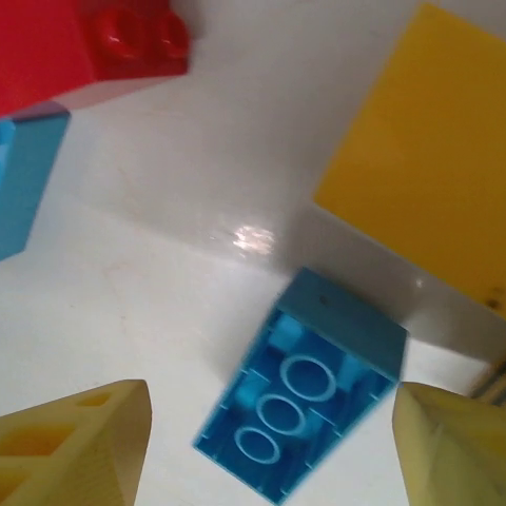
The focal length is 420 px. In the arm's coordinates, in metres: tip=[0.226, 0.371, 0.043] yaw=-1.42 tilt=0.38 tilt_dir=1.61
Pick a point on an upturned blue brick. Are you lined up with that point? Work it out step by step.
Upturned blue brick: at (295, 405)
Going straight down, the gripper lands at: (284, 378)
Gap right in the picture ≈ 0.003 m
Gap up in the picture ≈ -0.008 m
Picture right, in the arm's axes = (cos(yaw), sin(yaw)) = (cos(-1.42), sin(-1.42)) = (0.150, -0.989)
Picture up, in the arm's axes = (-sin(yaw), cos(yaw)) = (0.989, 0.150)
Move = gap right * picture right + gap up * picture up = 0.003 * (0.150, -0.989) + (-0.008) * (0.989, 0.150) = (-0.007, -0.004) m
Goal = tip + move = (0.226, 0.371) + (-0.007, -0.004) = (0.219, 0.367) m
Distance to move = sqrt((-0.007)^2 + (-0.004)^2) = 0.008 m
Lined up (within 0.02 m)? 0.008 < 0.02, so yes
